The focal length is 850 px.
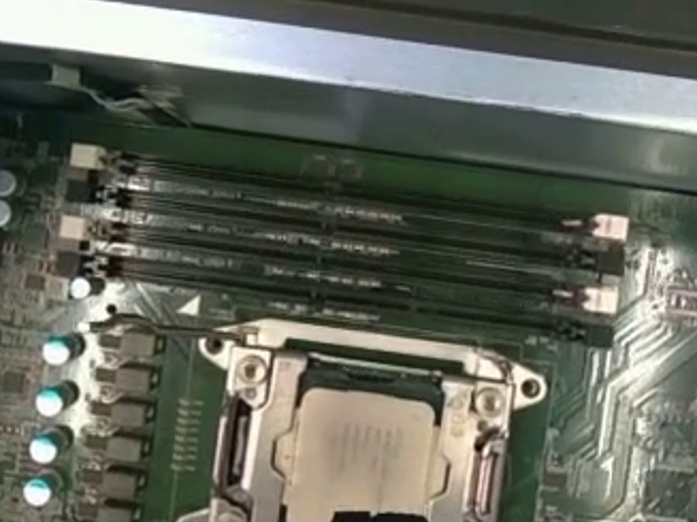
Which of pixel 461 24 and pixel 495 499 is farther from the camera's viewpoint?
pixel 495 499

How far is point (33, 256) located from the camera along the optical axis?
256 mm

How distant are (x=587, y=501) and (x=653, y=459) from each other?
0.94 inches

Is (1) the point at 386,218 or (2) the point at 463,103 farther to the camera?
(1) the point at 386,218

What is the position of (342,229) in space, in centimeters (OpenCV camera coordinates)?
(-0.2, -1.0, 25.5)

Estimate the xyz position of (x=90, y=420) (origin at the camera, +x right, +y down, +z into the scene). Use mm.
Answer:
(-79, 49, 257)

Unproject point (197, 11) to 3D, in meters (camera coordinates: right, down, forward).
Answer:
(-0.019, -0.031, 0.103)

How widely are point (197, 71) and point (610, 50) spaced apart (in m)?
0.05

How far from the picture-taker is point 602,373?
25.9cm

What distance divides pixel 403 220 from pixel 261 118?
0.173 feet

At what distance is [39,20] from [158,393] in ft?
0.56

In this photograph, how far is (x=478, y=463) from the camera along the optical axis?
25.3 centimetres

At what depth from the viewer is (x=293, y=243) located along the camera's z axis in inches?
10.02

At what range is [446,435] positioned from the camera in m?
0.25

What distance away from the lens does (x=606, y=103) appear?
0.10 meters

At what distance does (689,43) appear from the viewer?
10.4 cm

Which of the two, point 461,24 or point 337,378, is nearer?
point 461,24

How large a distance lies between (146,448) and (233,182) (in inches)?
3.34

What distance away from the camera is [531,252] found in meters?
0.26

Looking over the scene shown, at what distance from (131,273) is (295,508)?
0.09m

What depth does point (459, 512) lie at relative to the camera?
25.2 cm
